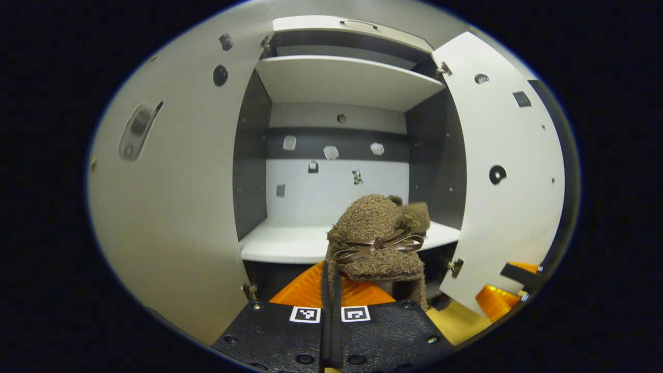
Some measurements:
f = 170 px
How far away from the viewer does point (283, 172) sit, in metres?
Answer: 0.481
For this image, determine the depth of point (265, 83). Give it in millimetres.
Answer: 341
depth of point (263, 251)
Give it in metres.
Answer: 0.248
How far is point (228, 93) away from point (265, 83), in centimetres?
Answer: 25.1
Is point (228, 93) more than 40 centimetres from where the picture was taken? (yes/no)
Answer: No
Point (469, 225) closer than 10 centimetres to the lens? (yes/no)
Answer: No
